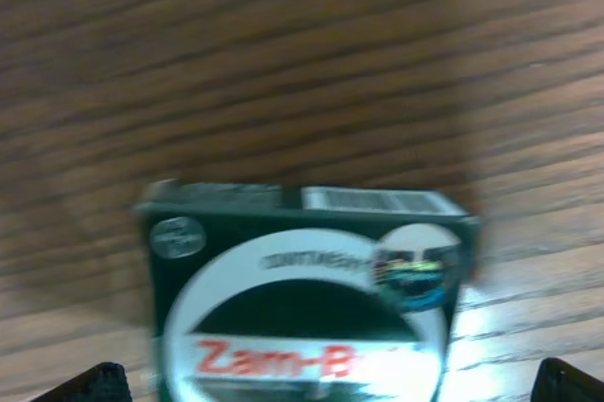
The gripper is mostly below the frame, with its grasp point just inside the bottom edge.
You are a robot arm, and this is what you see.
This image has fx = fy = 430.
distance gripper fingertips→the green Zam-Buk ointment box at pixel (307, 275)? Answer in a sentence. The straight-line distance between the gripper tips and the green Zam-Buk ointment box at pixel (307, 275) is 3.0 cm.
